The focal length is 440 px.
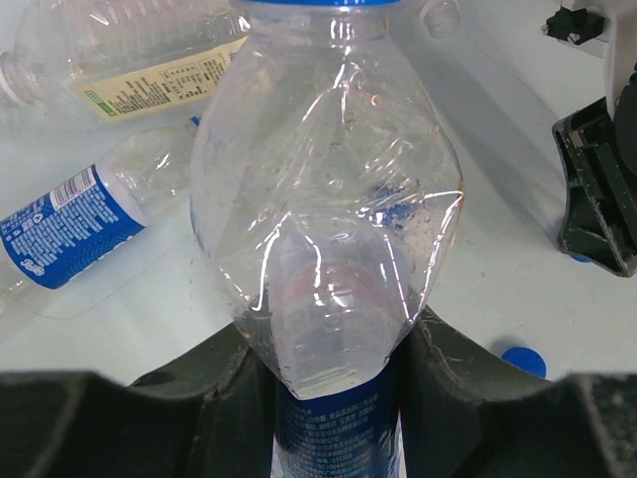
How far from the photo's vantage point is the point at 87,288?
1.147 ft

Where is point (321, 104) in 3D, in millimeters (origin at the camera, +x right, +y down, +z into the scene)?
(1, -25, 80)

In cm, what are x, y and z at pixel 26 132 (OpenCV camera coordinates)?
(-25.1, -9.2, 39.2)

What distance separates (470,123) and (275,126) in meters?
0.31

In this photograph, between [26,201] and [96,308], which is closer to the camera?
[96,308]

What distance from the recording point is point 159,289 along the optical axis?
1.129 feet

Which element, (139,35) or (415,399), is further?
(139,35)

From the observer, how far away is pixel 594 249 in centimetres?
27.6

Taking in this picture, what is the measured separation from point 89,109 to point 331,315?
0.34 metres

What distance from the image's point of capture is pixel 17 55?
0.34 meters

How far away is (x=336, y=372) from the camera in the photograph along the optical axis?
0.298ft

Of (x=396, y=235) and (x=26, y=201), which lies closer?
(x=396, y=235)

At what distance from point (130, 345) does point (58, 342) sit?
56 mm

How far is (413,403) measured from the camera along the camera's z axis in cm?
9.5

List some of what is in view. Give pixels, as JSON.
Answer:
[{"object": "clear bottle", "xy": [327, 200]}]

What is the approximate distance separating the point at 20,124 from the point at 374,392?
42.4 cm

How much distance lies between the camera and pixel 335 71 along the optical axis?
3.02 inches

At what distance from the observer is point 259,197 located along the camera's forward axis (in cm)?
8.2
